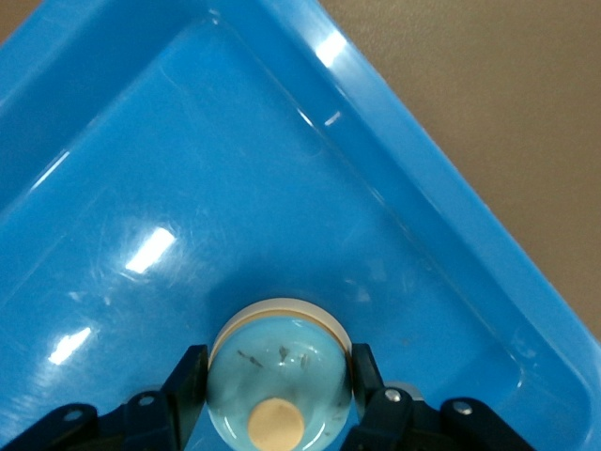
Which sits closer to the camera, pixel (351, 28) or pixel (201, 418), in this frame?
[A] pixel (351, 28)
[B] pixel (201, 418)
Answer:
A
Of pixel (423, 372) and pixel (275, 353), which has the smaller depth?
[A] pixel (423, 372)
[B] pixel (275, 353)
Answer:
B
From the camera, how far is pixel (96, 53)?
[A] 28 centimeters
[B] 59 centimeters
[C] 13 centimeters
[D] 127 centimeters
Answer:
C
How far from the camera would you say pixel (111, 75) is?
[A] 20 centimeters
[B] 43 centimeters
[C] 30 centimeters
[D] 14 centimeters
Answer:
D
What distance separates pixel (250, 25) from the camera?
[A] 7 centimeters
[B] 14 centimeters
Answer:
B
How far apart are pixel (250, 25) and pixel (201, 418) in real space, point to point?
[A] 17 centimeters
[B] 29 centimeters
Answer:
A
dist pixel (351, 28) to pixel (96, 53)?
[A] 5 centimeters
[B] 10 centimeters
[C] 3 centimeters
Answer:
B
